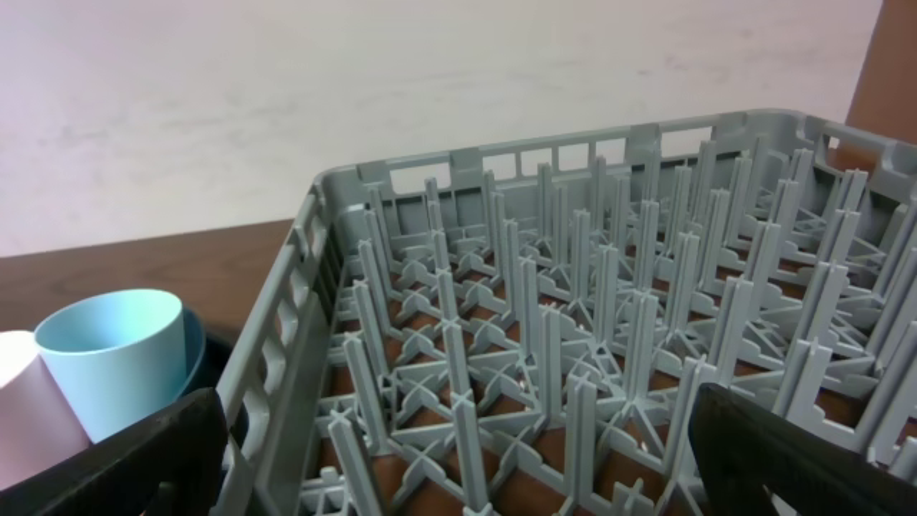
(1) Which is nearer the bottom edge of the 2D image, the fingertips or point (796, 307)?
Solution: the fingertips
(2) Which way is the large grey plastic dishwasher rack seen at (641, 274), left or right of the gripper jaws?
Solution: right
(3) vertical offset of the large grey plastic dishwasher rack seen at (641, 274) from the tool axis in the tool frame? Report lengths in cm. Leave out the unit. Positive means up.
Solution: -9.7
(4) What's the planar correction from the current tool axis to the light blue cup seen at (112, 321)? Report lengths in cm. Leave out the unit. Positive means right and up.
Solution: -23.0, -9.6
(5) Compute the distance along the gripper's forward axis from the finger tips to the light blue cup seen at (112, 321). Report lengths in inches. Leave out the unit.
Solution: 7.4
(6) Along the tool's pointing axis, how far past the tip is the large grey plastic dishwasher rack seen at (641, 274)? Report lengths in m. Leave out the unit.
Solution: 0.261
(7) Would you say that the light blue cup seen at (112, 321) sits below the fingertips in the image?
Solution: no
